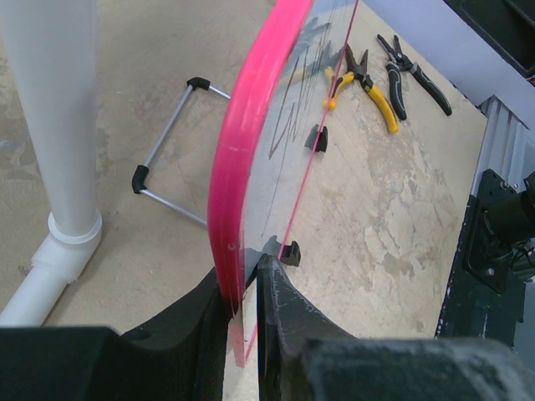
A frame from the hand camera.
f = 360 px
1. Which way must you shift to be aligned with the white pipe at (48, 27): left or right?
left
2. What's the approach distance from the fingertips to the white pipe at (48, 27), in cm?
2.8 cm
